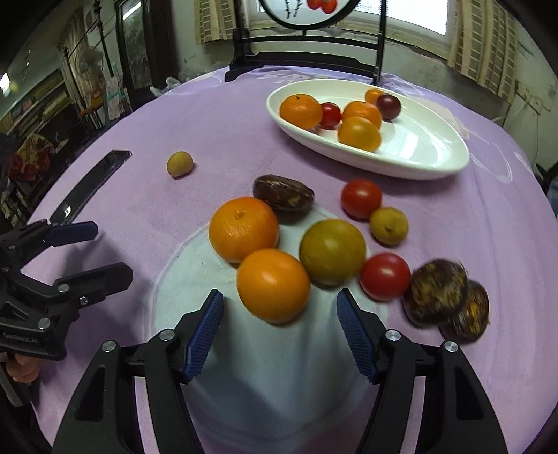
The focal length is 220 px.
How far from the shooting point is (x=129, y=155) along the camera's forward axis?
0.237 meters

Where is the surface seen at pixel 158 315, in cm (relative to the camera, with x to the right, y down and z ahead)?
(-8.1, 5.1, 11.9)

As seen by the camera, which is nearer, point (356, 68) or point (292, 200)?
point (292, 200)

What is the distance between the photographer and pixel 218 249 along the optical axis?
4.92 inches

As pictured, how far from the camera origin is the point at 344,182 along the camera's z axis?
17.7 cm

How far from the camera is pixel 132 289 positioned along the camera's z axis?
13.0cm

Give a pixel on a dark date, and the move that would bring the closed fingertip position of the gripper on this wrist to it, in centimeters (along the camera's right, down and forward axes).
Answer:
(283, 196), offset (0.1, -6.3, 0.4)

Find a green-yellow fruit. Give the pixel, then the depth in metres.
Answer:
[331,250], 0.106 metres

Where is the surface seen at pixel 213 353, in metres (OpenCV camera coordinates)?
(-0.038, 0.066, 0.107)

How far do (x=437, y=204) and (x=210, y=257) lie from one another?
7.95 inches

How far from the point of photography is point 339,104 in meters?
0.265

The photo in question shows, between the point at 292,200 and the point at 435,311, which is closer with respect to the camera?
the point at 435,311

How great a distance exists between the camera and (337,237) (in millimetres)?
108

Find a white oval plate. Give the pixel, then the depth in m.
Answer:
(419,154), 0.197 m

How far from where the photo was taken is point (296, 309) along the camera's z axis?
4.00 inches

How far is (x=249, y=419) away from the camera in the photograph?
84 millimetres

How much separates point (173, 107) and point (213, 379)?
16.94 inches

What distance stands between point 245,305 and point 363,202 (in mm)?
103

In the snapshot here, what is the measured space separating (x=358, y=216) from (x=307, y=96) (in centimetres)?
13.6

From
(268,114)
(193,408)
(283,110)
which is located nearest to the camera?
(193,408)

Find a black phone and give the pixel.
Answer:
[94,182]
